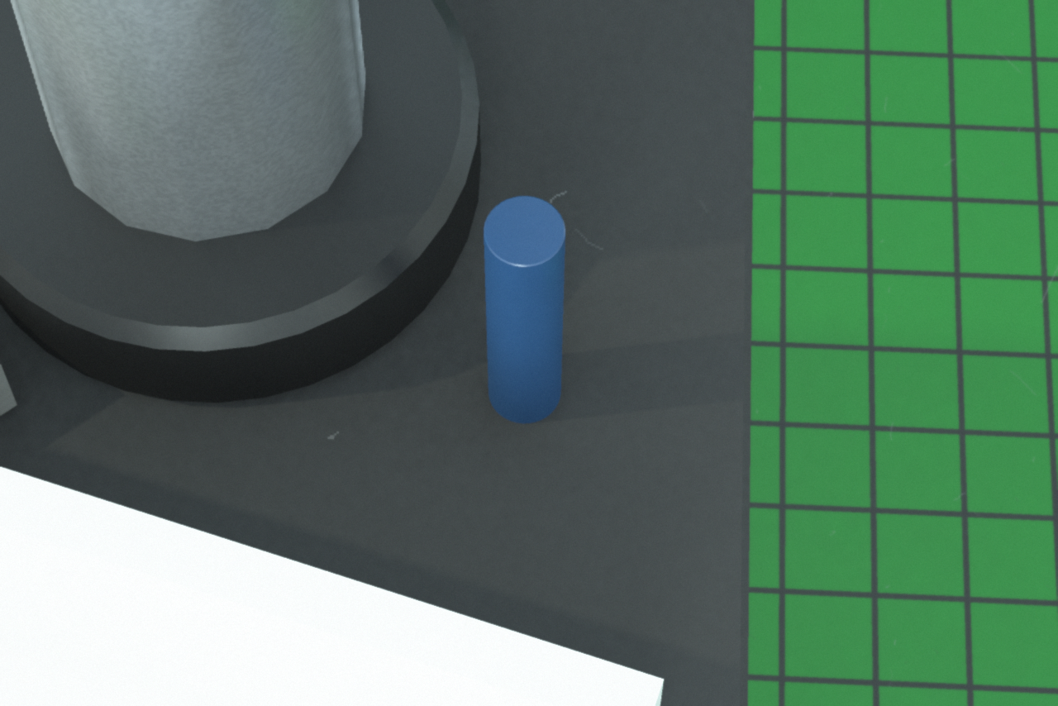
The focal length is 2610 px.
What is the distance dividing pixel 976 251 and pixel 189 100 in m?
0.880

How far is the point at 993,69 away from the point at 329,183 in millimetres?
880

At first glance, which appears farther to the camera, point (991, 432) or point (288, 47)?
point (991, 432)

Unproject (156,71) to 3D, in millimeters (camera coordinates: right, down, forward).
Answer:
(-77, -58, 538)

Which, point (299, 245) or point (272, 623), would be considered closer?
point (272, 623)

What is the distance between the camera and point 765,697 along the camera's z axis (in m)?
1.262

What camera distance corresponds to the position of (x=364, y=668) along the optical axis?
1.731 feet

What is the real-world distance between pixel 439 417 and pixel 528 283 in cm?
7.3

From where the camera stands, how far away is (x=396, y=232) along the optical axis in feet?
1.978

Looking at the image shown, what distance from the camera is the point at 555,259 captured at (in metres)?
0.554

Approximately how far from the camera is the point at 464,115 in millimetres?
618

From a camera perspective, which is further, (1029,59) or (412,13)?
(1029,59)

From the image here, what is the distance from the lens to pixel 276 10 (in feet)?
1.757

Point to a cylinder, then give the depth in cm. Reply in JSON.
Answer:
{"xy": [524, 307], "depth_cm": 56.6}

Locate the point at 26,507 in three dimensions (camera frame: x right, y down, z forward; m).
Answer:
(-0.102, 0.031, 0.528)

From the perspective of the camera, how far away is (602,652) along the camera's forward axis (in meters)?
0.593

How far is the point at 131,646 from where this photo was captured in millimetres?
568

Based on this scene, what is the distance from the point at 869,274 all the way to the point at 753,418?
0.347 feet
